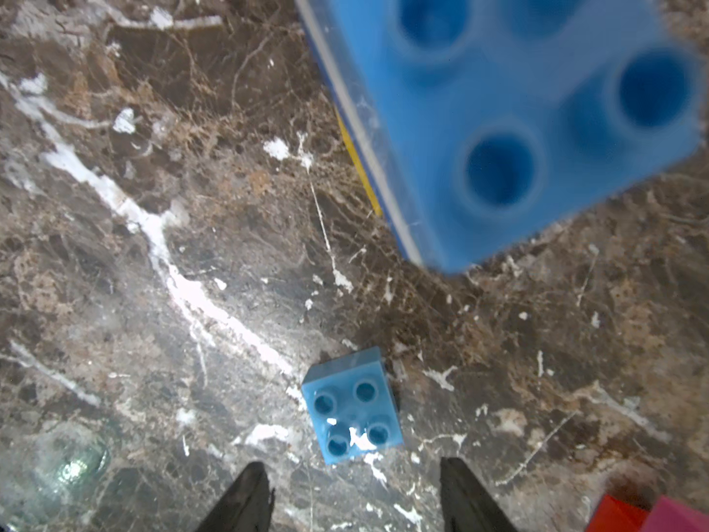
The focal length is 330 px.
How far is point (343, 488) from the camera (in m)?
0.151
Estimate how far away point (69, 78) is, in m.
0.132
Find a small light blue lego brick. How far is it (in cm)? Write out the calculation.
Position in the image: (347, 393)
Edge pixels: (311, 418), (391, 394)
Apparent span = √((391 − 311)² + (418 − 394)²) = 84 px
Physical span ≈ 3.2 cm
Depth = focal length × physical span / apparent span = 330 × 3.2 / 84 = 12.6 cm
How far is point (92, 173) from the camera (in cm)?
13.7
